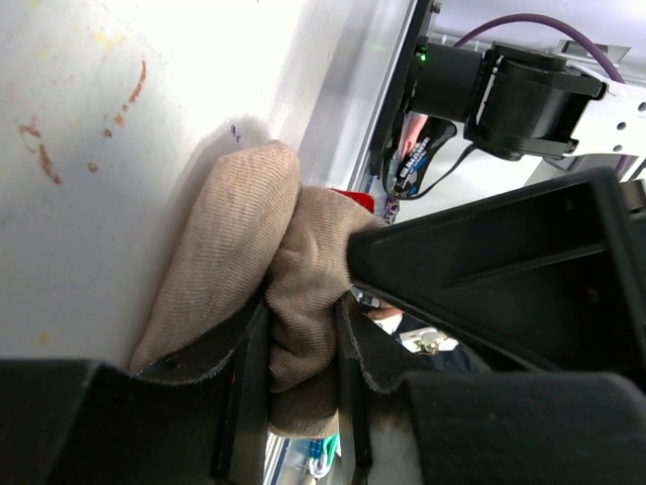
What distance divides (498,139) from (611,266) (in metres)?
0.253

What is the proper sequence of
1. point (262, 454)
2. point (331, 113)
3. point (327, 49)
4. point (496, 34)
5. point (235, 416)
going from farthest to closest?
1. point (496, 34)
2. point (331, 113)
3. point (327, 49)
4. point (262, 454)
5. point (235, 416)

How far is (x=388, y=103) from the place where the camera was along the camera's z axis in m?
0.332

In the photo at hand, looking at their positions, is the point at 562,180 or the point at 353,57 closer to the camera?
the point at 562,180

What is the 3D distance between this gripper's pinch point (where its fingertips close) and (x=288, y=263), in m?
0.033

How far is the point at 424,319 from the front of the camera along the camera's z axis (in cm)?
13.5

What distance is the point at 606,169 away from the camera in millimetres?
120

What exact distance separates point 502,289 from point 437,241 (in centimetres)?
2.7

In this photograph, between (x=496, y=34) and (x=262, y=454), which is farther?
(x=496, y=34)

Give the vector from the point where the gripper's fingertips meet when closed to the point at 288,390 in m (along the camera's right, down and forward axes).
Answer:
(-0.004, 0.027, -0.027)

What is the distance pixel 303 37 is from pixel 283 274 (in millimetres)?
72

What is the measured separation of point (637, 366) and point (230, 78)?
141 millimetres

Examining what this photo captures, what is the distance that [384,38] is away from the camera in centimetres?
25.3

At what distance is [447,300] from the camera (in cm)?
13.0

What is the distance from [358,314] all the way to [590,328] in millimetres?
83

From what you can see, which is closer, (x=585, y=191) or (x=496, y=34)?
(x=585, y=191)

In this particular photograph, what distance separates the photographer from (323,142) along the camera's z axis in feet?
0.589

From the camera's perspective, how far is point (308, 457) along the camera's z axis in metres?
0.613

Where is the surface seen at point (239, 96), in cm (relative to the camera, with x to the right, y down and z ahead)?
(-1.9, -3.5, 9.2)

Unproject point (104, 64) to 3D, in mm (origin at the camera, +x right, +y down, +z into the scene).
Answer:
(-29, -25, 53)

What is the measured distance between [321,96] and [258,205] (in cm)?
7.9

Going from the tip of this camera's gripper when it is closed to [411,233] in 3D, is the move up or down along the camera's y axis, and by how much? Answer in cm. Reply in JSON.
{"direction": "up", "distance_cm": 2.1}

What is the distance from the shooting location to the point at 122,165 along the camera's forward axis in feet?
0.203

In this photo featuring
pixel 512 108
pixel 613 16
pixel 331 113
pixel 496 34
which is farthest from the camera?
pixel 496 34

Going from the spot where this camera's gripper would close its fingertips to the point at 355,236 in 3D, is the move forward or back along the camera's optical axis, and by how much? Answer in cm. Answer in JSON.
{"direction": "back", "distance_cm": 1.9}

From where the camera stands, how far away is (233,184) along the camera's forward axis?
90 mm

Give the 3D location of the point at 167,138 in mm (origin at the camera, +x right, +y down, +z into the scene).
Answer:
(-28, -19, 71)
